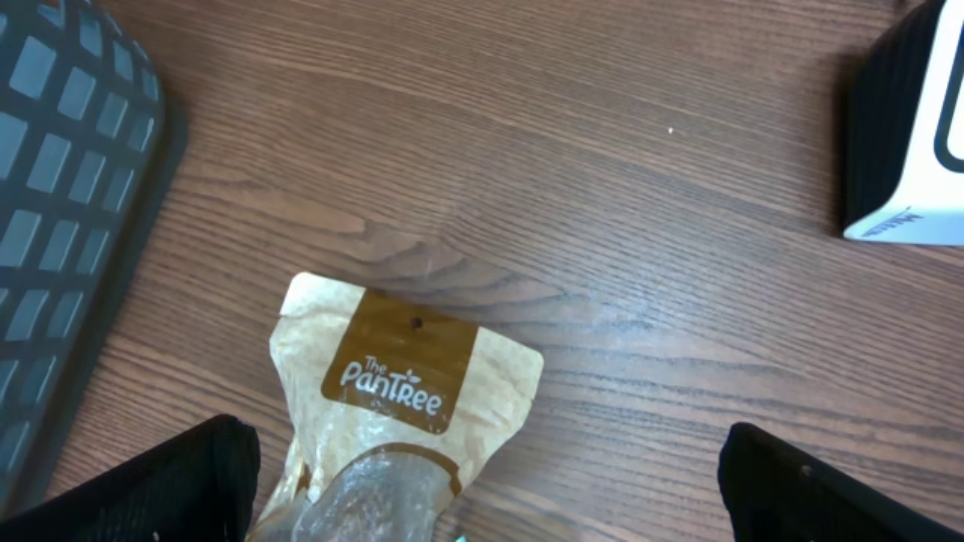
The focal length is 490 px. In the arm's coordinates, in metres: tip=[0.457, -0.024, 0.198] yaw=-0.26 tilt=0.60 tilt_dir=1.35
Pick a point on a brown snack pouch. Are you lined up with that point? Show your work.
Brown snack pouch: at (410, 384)
Where the gripper would land, going straight down: (489, 380)
Error right in the picture ≈ -0.040 m
Error up in the picture ≈ -0.001 m
Picture right, in the arm's axes = (cos(yaw), sin(yaw)) = (cos(-0.26), sin(-0.26)) = (0.966, -0.257)
Picture up, in the arm's axes = (-sin(yaw), cos(yaw)) = (0.257, 0.966)
Move = error right × picture right + error up × picture up = -0.040 × (0.966, -0.257) + (-0.001) × (0.257, 0.966) = (-0.039, 0.009) m
Goal = tip + move = (0.457, -0.024) + (-0.039, 0.009) = (0.418, -0.015) m
Distance to move = √((-0.039)² + 0.009²) = 0.040 m
Lined up (within 0.02 m)? 0.040 ≥ 0.02, so no
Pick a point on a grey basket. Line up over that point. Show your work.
Grey basket: at (82, 97)
Where the gripper would land, going straight down: (489, 380)
Error right in the picture ≈ -0.189 m
Error up in the picture ≈ 0.131 m
Picture right, in the arm's axes = (cos(yaw), sin(yaw)) = (cos(-0.26), sin(-0.26)) = (0.966, -0.257)
Picture up, in the arm's axes = (-sin(yaw), cos(yaw)) = (0.257, 0.966)
Move = error right × picture right + error up × picture up = -0.189 × (0.966, -0.257) + 0.131 × (0.257, 0.966) = (-0.149, 0.175) m
Goal = tip + move = (0.457, -0.024) + (-0.149, 0.175) = (0.308, 0.151) m
Distance to move = √((-0.149)² + 0.175²) = 0.230 m
Lined up before the move (within 0.02 m)? 0.230 ≥ 0.02, so no
